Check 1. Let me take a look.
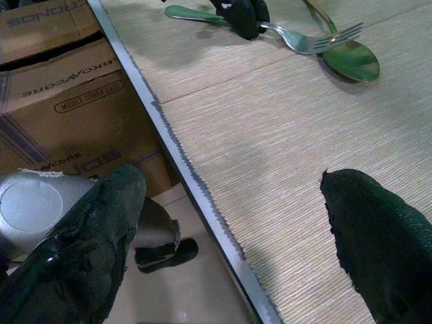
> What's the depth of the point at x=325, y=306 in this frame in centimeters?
Approximately 13.3 cm.
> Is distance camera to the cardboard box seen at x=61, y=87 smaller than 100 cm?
Yes.
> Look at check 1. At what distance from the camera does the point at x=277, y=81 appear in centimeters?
Approximately 22.0 cm.
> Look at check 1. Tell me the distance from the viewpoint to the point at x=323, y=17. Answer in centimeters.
Approximately 26.1 cm.
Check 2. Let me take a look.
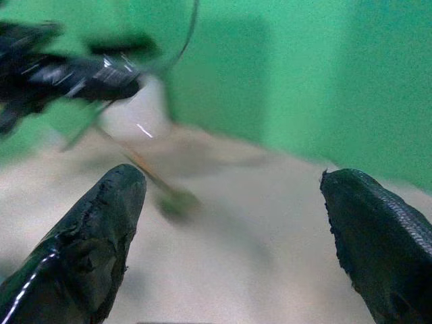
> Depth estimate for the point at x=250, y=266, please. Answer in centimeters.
Approximately 24.7 cm.
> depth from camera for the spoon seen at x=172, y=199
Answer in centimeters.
Approximately 32.7 cm.
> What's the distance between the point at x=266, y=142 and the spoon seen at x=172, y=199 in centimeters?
Approximately 17.4 cm.
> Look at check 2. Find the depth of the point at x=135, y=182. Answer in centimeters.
Approximately 9.3 cm.
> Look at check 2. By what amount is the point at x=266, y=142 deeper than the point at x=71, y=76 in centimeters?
Approximately 21.8 cm.
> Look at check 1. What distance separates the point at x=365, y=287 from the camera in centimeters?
Approximately 7.5 cm.
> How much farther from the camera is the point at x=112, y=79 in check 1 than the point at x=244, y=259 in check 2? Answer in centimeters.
24.3 cm.
